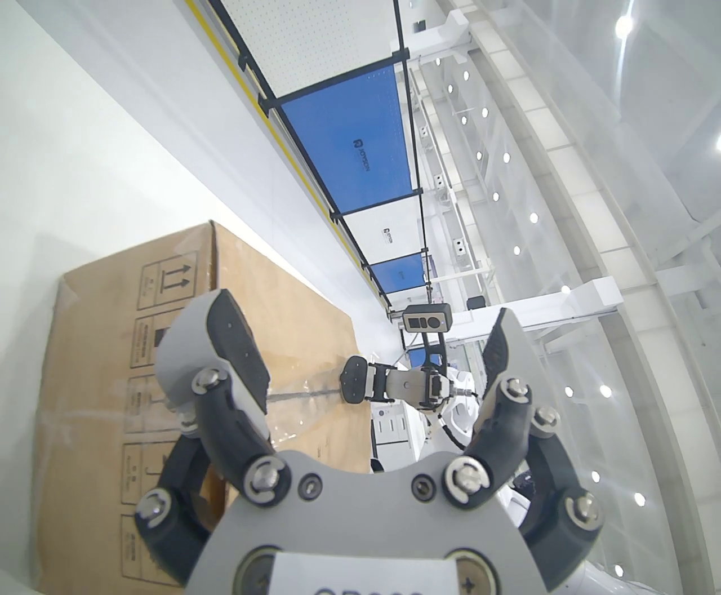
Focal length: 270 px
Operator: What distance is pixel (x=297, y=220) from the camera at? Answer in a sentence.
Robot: From the lens, pixel (x=297, y=220) is about 2.31 meters away.
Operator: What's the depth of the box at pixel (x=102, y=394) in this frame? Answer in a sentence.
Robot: Seen from the camera, the box at pixel (x=102, y=394) lies at a depth of 0.16 meters.
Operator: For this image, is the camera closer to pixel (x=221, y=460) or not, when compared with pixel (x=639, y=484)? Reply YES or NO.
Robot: YES
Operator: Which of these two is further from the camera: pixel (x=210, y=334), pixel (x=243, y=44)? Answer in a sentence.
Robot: Seen from the camera, of pixel (x=210, y=334) and pixel (x=243, y=44) the further one is pixel (x=243, y=44).
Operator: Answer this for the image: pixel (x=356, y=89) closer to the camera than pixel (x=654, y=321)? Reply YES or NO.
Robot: YES
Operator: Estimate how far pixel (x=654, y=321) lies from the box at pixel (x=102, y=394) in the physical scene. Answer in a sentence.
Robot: The estimated distance from pixel (x=654, y=321) to the box at pixel (x=102, y=394) is 5.67 meters.
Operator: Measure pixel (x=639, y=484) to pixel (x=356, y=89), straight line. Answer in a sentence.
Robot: As the crow flies, pixel (x=639, y=484) to pixel (x=356, y=89) is 6.80 meters.
